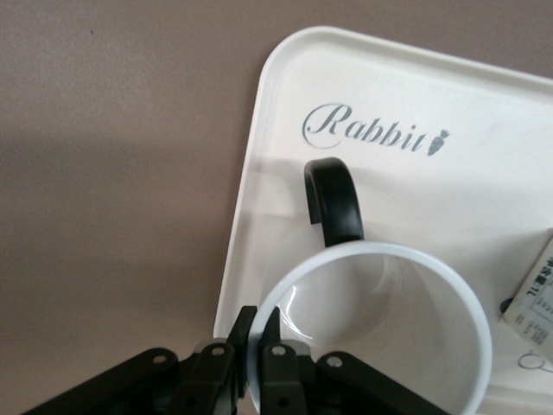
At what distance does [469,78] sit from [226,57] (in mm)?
141

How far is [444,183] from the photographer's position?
0.680 feet

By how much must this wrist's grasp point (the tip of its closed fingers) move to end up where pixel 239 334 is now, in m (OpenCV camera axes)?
(-0.006, -0.013, -0.030)

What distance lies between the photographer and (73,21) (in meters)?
0.183

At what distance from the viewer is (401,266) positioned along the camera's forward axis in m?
0.194

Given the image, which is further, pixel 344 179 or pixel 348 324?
pixel 348 324

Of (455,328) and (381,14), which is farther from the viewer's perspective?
(381,14)

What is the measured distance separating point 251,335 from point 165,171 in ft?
0.384

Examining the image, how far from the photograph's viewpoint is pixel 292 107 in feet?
0.634

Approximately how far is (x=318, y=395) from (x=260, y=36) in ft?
0.586

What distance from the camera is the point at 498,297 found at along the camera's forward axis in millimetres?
227

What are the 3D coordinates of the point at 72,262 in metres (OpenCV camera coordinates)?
(-0.132, 0.033, 0.212)

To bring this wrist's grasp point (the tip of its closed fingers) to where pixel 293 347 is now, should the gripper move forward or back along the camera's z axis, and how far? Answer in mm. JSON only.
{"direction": "back", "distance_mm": 42}

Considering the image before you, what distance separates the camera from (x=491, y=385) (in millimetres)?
242

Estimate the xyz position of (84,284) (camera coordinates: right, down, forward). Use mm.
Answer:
(-127, 47, 216)

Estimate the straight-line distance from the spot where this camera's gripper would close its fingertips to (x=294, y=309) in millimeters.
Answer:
51

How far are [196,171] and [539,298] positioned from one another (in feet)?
0.746

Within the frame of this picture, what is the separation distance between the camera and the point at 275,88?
19.0 cm

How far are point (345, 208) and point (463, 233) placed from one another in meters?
0.129

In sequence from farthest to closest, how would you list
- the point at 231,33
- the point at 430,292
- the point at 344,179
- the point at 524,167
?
the point at 524,167 > the point at 231,33 > the point at 430,292 > the point at 344,179

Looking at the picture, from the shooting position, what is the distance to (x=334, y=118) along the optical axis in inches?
7.71

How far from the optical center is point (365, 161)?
0.663 feet

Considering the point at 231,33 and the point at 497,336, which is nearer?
the point at 231,33

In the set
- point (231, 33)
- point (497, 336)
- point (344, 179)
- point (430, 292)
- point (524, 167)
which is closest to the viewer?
point (344, 179)

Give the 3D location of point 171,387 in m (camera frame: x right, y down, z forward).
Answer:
(-0.035, 0.057, 0.107)

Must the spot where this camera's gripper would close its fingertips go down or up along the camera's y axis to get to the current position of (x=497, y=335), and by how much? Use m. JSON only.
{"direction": "down", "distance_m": 0.025}

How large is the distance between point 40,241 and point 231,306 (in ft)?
0.416
